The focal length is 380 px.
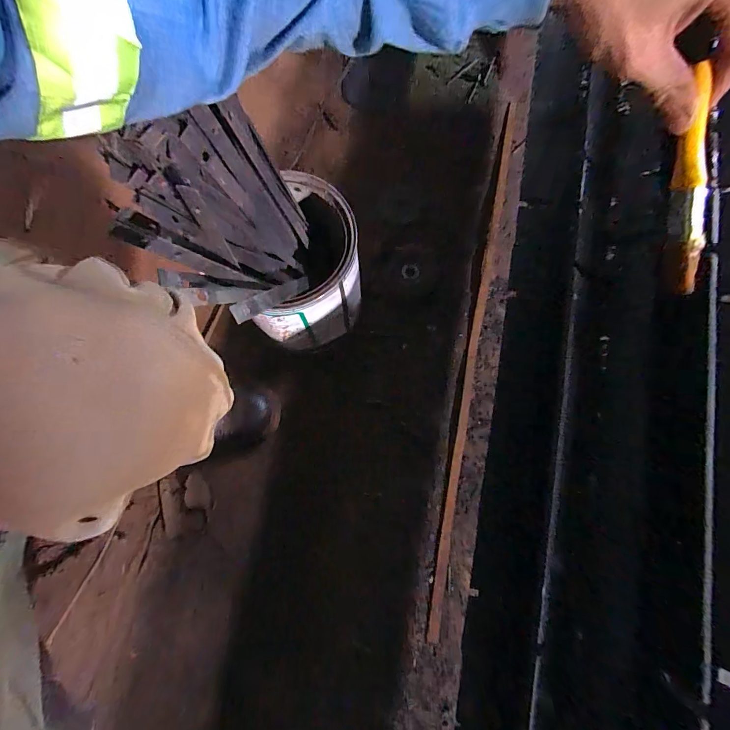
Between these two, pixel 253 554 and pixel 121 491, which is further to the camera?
pixel 253 554

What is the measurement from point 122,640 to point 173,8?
2.276ft

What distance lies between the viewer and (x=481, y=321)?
61.7 cm

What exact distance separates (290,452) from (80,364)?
1.454 ft

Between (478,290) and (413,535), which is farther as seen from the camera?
(478,290)

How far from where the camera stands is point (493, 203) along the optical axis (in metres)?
0.649

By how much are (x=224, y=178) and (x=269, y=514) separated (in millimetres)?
456

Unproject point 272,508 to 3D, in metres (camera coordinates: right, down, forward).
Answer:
(-0.138, 0.215, 0.578)

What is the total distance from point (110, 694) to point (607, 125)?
90.7cm

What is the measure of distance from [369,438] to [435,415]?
10.6 cm

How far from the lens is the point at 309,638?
54.1 centimetres

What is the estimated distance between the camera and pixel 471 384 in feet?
1.960

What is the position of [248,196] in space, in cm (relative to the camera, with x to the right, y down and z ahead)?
(-11.1, -16.2, 36.8)

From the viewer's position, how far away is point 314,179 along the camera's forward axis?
0.434 metres

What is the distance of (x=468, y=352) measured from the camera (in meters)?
0.608

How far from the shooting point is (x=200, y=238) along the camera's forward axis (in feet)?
1.054

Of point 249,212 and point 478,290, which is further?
point 478,290

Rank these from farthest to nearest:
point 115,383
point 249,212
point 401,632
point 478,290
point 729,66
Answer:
point 478,290, point 401,632, point 249,212, point 729,66, point 115,383

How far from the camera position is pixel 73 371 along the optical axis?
15.9 cm

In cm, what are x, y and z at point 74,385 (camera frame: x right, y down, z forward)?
(-12.1, 0.9, 16.0)

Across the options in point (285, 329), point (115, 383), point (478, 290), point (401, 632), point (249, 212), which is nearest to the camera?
point (115, 383)

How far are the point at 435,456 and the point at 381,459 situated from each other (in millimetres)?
83

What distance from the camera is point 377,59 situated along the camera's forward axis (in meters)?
0.627
